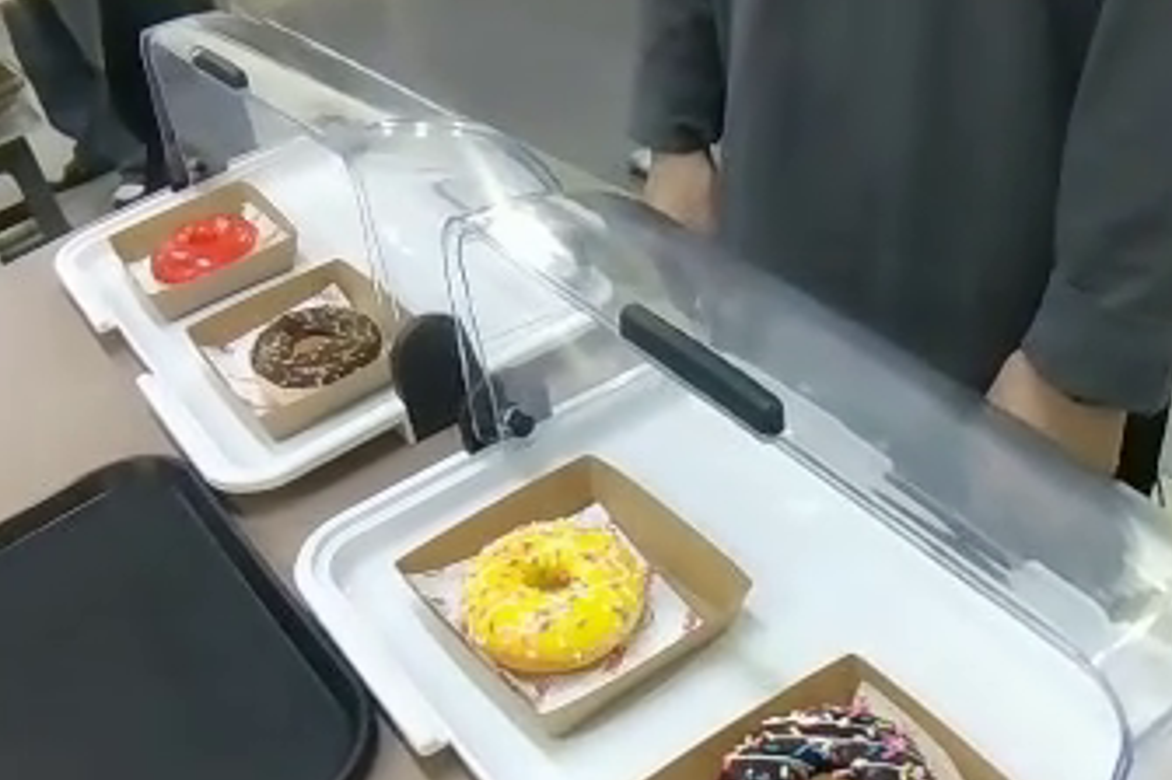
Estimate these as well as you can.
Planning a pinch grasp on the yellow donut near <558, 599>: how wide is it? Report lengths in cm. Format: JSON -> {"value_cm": 9.8}
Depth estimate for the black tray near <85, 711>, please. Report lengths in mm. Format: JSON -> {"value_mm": 638}
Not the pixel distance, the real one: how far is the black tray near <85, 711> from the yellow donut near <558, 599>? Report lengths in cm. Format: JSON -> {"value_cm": 27.1}
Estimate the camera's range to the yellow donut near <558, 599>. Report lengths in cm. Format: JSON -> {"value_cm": 60.9}
